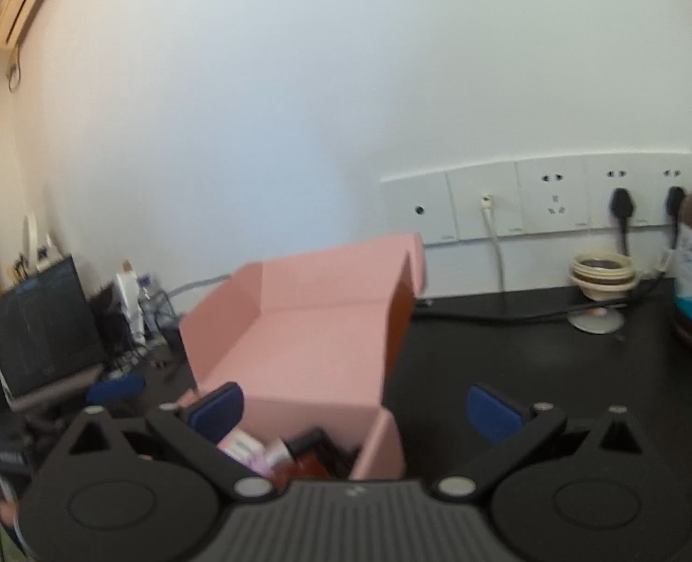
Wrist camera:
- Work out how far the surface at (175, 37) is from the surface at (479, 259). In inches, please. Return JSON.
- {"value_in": 25}
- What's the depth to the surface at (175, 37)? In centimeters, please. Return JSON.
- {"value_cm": 45}
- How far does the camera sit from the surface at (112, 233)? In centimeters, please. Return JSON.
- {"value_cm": 72}
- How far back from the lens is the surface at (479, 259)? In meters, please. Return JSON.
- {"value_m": 0.41}
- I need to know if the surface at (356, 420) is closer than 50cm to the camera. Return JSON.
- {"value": true}
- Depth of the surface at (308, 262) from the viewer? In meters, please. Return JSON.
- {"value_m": 0.32}
